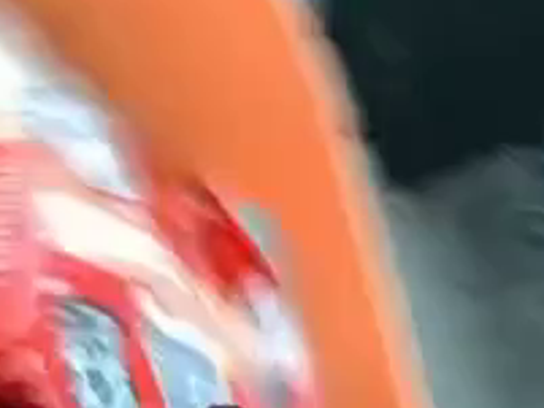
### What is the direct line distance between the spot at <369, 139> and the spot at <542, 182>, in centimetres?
49.1

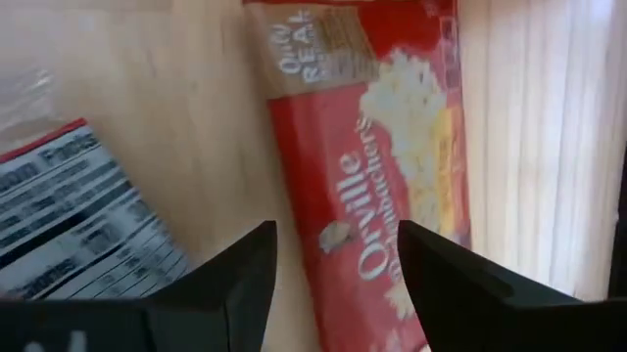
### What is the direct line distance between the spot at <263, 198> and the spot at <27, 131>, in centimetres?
7.0

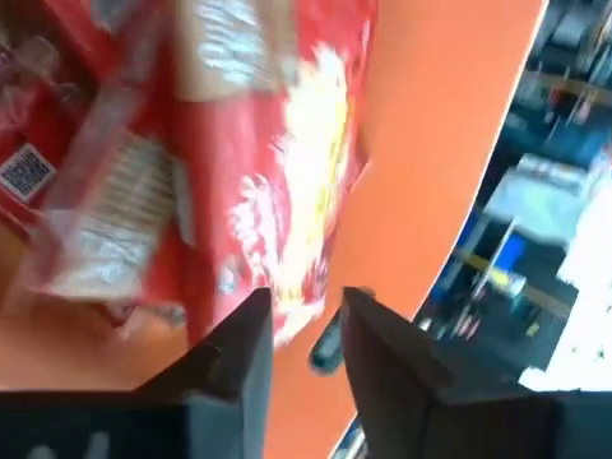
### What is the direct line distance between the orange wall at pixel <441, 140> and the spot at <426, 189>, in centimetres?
3.5

